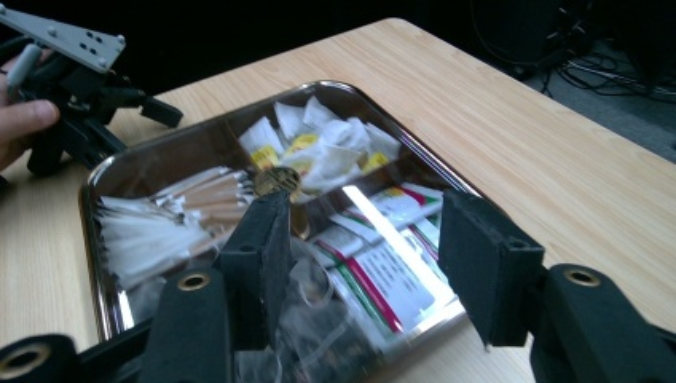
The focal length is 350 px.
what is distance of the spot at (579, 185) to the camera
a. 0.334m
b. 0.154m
a.
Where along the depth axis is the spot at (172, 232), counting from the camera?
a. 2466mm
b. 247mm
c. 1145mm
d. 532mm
b.
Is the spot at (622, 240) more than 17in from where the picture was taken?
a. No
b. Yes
a.
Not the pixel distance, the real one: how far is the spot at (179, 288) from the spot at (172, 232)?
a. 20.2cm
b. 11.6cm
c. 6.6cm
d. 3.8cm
a.
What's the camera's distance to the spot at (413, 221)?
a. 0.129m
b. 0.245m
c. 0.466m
b.
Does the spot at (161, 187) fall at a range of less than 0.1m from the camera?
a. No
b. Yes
a.
